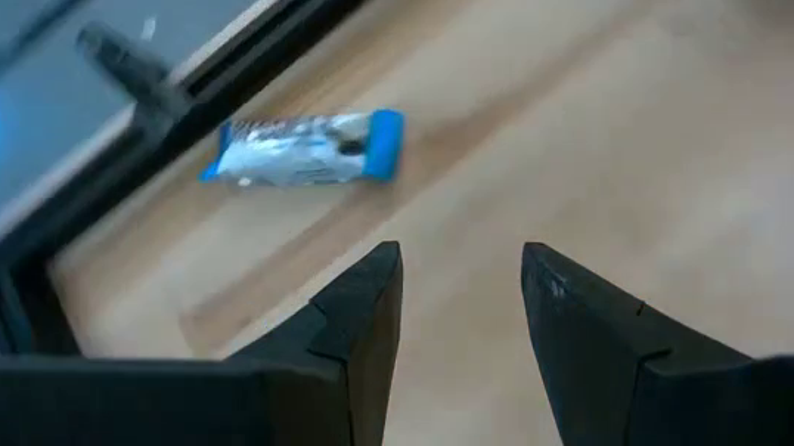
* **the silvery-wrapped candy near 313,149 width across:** 3.2 cm
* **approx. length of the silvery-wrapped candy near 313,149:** 8.7 cm
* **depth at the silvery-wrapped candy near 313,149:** 21.8 cm
